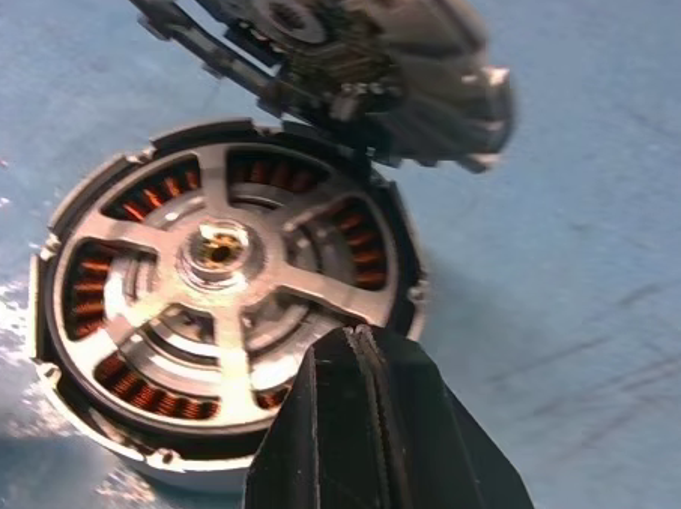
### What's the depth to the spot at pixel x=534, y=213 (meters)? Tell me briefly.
0.190 metres or so.

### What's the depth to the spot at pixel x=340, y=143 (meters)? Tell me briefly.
About 0.155 metres.

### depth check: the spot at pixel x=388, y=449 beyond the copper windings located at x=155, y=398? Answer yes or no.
No

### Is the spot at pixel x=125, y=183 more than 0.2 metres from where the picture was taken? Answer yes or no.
No

